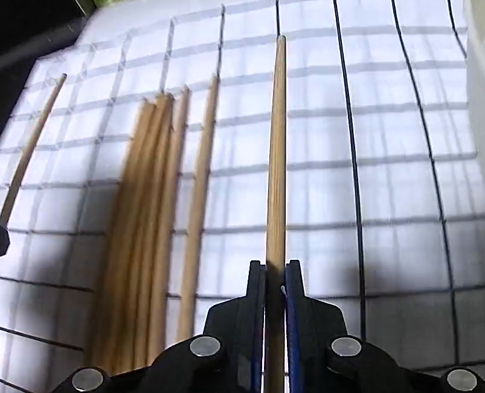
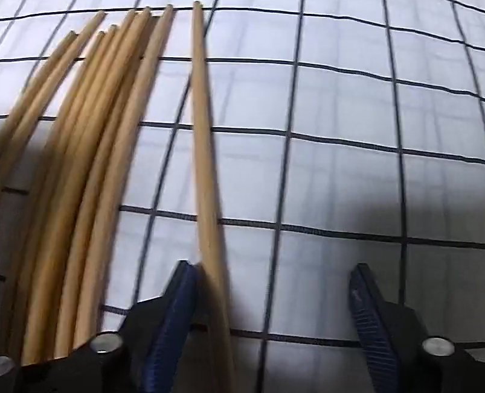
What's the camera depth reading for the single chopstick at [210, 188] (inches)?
5.6 inches.
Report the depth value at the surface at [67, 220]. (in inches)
5.5 inches.
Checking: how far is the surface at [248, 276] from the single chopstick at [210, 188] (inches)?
1.4 inches.
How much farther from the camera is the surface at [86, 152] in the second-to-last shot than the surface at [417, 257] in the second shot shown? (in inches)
6.0 inches.
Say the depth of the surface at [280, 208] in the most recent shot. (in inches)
5.4 inches.
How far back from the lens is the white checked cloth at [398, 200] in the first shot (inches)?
7.6 inches.
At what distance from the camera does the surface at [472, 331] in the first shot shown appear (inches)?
5.9 inches.
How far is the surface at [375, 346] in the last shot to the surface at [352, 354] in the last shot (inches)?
1.3 inches.
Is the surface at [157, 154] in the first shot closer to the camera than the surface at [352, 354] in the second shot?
No.
